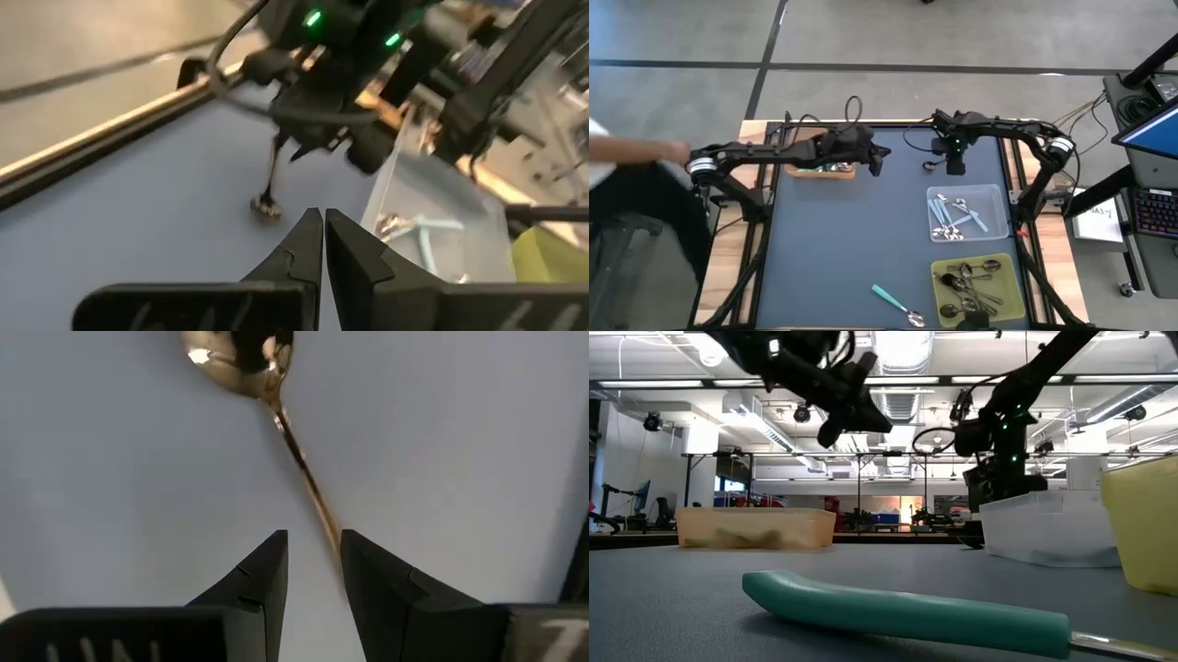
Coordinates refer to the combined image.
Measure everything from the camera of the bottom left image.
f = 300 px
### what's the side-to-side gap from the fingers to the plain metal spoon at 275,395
0.7 in to the left

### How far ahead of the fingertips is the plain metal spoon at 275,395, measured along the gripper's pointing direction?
Approx. 1.3 in

